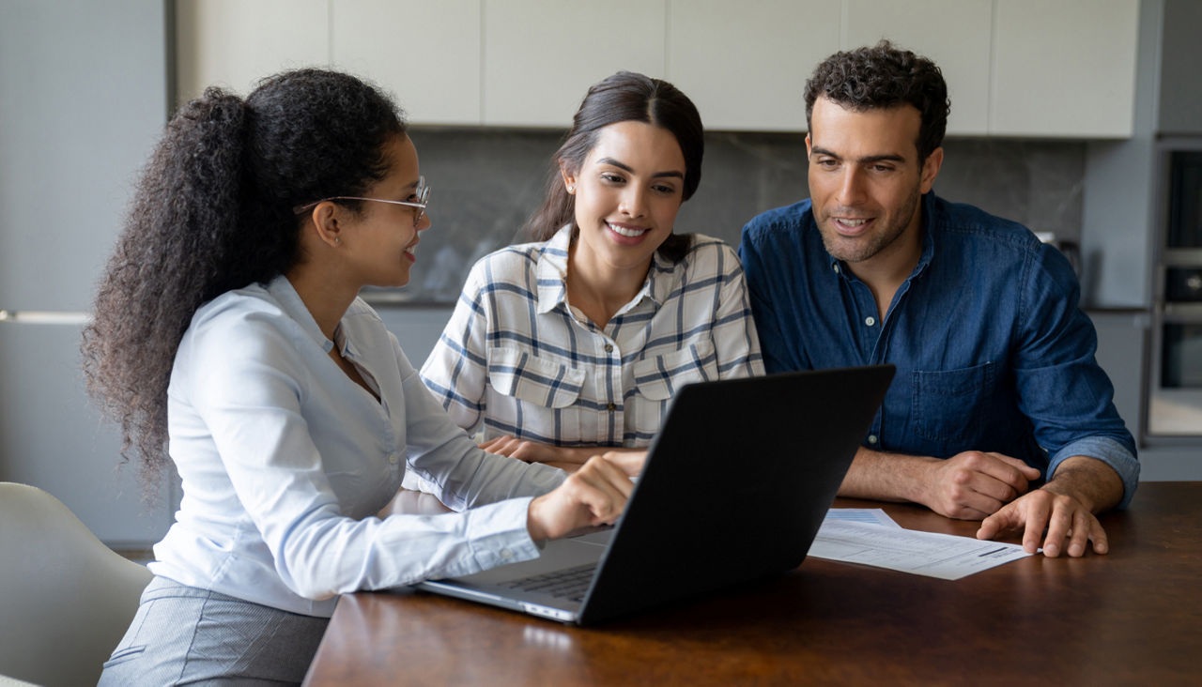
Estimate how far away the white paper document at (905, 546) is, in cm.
118.4
